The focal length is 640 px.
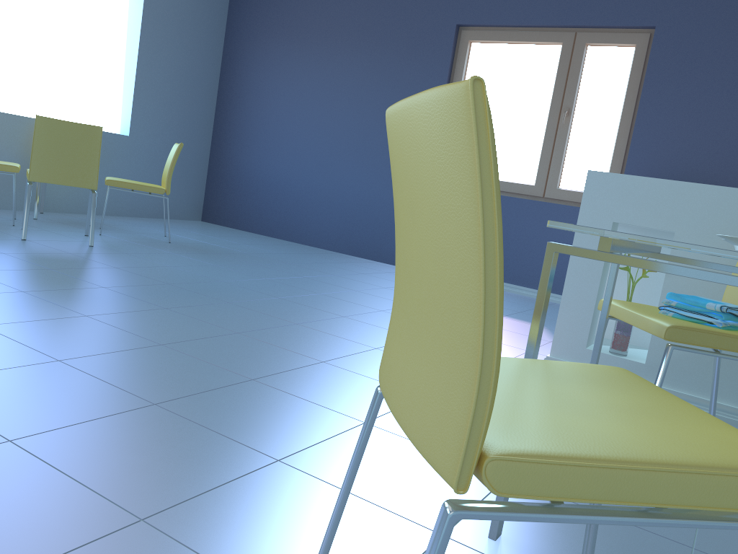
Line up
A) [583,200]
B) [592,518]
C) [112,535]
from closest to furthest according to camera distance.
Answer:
[592,518]
[112,535]
[583,200]

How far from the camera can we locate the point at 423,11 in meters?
5.18

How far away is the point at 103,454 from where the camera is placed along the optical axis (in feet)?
4.12

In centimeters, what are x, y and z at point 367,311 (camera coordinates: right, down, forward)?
(-1, 17, 318)

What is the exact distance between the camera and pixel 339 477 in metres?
1.32

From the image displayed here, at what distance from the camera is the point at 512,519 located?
0.60 m

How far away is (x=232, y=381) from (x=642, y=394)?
1.21 metres

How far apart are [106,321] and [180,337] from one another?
28 centimetres

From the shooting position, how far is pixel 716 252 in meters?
0.94

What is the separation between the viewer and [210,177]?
6448 millimetres

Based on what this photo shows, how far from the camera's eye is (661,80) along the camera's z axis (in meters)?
4.29

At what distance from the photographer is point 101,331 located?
208cm

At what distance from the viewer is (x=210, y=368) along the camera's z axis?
6.20ft

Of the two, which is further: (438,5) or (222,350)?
(438,5)

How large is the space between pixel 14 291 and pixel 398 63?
12.4ft

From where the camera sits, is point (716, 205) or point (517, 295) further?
point (517, 295)

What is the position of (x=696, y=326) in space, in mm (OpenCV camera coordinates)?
(849, 128, 1657)

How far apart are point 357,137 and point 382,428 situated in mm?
4223

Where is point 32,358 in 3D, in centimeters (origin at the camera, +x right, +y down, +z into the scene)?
(-91, 22, 173)

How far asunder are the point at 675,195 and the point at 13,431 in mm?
2153

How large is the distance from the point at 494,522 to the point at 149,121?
5.42 m

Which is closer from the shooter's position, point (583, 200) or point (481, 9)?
point (583, 200)

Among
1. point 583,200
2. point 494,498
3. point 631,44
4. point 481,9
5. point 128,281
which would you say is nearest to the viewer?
point 494,498
